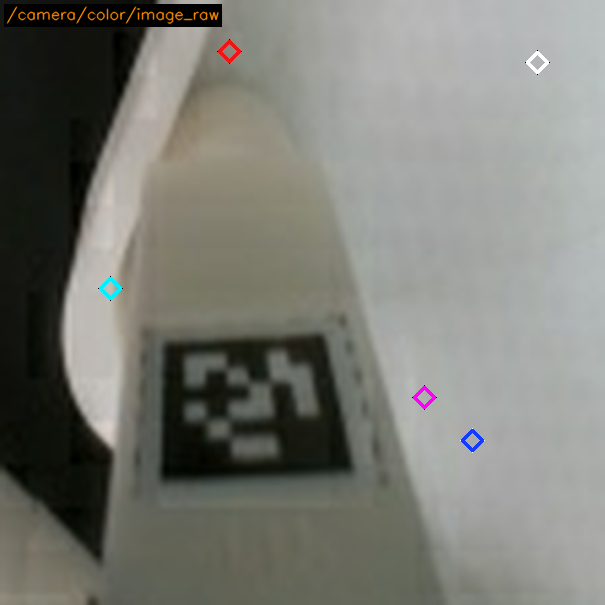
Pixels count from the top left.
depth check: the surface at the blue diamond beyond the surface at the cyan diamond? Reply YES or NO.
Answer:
YES
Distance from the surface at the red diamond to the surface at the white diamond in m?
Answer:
0.062 m
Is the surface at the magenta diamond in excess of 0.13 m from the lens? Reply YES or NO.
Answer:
YES
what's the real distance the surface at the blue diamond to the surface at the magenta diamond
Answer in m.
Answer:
0.013 m
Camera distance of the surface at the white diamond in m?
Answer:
0.176 m
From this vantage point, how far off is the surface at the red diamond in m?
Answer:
0.167 m
